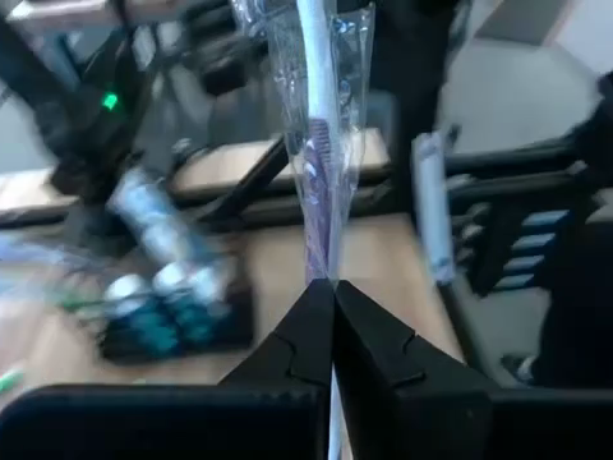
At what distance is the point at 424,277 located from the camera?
0.44 m

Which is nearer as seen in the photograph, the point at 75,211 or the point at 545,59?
the point at 75,211

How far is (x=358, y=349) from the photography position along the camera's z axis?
2.88 inches

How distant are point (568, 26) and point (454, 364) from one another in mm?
3408

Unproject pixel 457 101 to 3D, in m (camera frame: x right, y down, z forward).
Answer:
(0.825, -0.702, 2.295)

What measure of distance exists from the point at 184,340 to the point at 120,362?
66 millimetres

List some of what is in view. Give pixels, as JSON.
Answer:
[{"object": "wrapped toothbrush", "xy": [318, 141]}]

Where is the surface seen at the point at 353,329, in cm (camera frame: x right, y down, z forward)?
(0.9, 1.9, 7.8)

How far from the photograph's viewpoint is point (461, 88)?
2395mm

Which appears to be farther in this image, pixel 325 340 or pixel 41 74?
pixel 41 74

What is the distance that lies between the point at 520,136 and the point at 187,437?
2.30 metres

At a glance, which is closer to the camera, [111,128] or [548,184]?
[111,128]

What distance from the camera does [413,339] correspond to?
7.4 cm

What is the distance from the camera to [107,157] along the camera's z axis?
41.8cm

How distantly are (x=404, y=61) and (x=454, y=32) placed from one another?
44mm

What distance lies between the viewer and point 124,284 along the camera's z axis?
1.091 ft

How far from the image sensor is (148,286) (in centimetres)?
33.4

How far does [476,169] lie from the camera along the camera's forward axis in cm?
53.0
